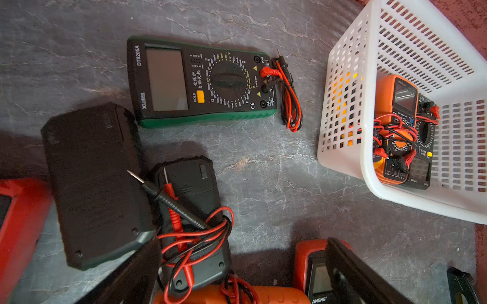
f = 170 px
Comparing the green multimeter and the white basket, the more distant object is the white basket.
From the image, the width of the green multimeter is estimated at 8.0 cm.
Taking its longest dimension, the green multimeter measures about 14.8 cm.
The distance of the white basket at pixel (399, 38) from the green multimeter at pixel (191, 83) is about 33.3 cm.
